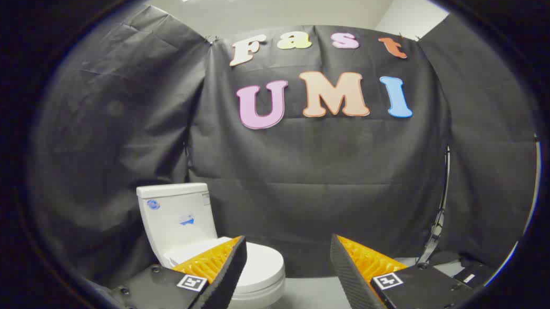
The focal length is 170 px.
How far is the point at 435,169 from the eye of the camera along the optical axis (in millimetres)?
659

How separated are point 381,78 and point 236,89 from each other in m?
0.867

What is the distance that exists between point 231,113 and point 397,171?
0.997 m

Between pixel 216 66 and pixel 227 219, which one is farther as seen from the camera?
pixel 216 66

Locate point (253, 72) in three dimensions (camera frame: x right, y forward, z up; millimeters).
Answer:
(-148, 971, 591)

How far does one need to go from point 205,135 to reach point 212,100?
0.262 metres

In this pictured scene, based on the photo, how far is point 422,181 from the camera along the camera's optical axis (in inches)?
26.72

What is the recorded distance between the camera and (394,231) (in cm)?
69.8

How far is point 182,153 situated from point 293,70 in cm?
87.4

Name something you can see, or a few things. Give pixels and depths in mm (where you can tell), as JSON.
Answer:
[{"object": "white toilet", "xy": [246, 291], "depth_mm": 315}, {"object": "tank", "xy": [177, 217], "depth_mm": 619}, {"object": "curved metal stand", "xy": [441, 212]}]

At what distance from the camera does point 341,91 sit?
806 mm

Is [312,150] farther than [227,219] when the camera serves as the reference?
No

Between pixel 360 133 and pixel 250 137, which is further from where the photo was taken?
pixel 250 137

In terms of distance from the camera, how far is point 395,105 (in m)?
0.743

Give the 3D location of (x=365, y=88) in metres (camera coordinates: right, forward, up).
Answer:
(0.481, 0.790, 0.435)

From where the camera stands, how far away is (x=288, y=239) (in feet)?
2.774

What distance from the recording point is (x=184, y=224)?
2.087ft

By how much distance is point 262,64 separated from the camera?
95.6 cm
